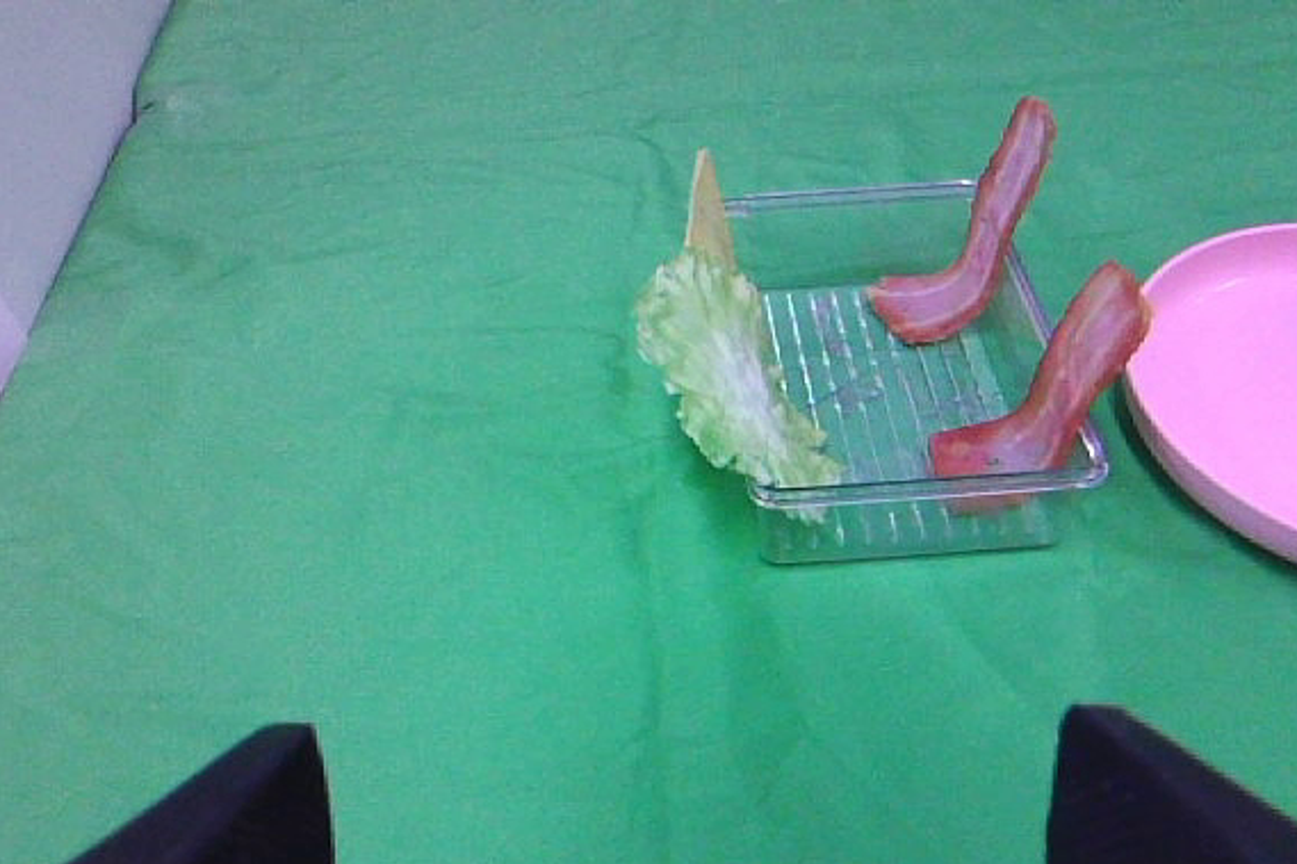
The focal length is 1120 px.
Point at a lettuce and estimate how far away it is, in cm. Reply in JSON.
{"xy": [700, 320], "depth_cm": 43.8}
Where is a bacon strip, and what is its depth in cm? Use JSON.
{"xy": [928, 306], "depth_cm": 53.7}
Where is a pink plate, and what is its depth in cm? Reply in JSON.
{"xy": [1273, 375], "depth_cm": 50.7}
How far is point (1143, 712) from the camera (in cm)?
40.3
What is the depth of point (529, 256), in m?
0.584
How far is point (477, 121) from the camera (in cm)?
67.2
